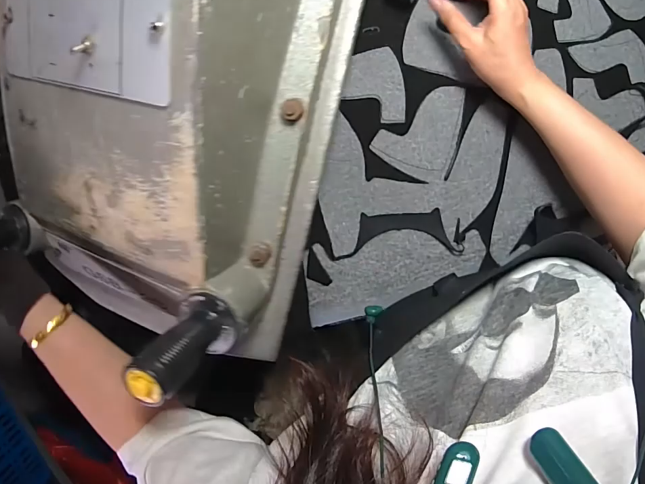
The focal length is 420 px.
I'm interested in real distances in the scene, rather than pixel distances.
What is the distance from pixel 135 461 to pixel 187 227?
0.751 ft

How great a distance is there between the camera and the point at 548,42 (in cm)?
35.6

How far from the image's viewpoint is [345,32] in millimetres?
344

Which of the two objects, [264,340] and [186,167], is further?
[264,340]

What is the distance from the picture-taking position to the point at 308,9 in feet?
1.035

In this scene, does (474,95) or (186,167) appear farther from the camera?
(474,95)

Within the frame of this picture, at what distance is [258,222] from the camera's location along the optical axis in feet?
1.233

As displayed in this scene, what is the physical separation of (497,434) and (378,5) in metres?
0.394

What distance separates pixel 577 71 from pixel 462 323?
0.305 metres

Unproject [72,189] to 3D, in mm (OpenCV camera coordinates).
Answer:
(-219, -40, 317)

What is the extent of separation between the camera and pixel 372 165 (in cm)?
42.8

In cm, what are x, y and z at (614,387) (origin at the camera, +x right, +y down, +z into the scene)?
(15.6, 8.5, 17.7)

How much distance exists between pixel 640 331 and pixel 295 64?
1.080ft

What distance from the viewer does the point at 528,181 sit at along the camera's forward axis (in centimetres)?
40.0

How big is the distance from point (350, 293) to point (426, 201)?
0.436 ft

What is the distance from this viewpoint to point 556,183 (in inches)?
15.50

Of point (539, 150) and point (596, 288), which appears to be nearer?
point (596, 288)

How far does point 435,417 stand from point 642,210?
24.2 centimetres

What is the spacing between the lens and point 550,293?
9.69 inches

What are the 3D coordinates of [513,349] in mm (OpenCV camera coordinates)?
(114, 67, 228)

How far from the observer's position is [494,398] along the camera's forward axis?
21.0 cm
